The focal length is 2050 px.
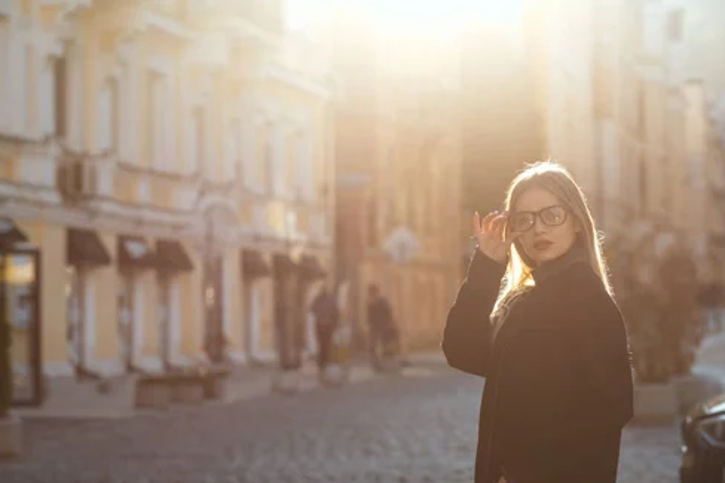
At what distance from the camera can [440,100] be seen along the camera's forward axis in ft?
211

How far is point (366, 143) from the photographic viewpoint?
57752mm

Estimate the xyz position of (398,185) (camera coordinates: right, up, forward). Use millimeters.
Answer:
(1069, 1658, 60316)

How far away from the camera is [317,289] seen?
172 feet

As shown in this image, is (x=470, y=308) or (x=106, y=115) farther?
(x=106, y=115)

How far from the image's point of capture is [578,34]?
78.0 meters

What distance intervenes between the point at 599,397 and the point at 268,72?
137 ft

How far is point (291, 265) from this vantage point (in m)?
48.2

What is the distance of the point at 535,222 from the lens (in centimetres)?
555

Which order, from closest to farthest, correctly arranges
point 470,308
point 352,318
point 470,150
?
1. point 470,308
2. point 352,318
3. point 470,150

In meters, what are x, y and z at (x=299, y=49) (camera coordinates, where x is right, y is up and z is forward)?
(-1.62, 4.92, 52.78)

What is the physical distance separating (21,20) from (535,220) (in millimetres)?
27048

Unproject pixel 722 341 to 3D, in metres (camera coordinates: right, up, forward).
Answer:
(11.14, -3.08, 63.56)

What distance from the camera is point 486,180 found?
231 feet

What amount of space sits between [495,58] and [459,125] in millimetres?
7985

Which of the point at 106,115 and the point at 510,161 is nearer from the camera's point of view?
the point at 106,115

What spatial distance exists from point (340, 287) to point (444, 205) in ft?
54.4

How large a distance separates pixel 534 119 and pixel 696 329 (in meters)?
33.7

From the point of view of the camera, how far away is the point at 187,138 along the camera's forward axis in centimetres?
4102

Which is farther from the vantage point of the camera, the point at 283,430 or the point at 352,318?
the point at 352,318

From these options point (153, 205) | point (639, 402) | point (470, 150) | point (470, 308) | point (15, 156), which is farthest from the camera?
point (470, 150)

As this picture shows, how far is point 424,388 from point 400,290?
2415 centimetres

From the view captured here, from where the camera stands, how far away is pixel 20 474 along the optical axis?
16460 mm
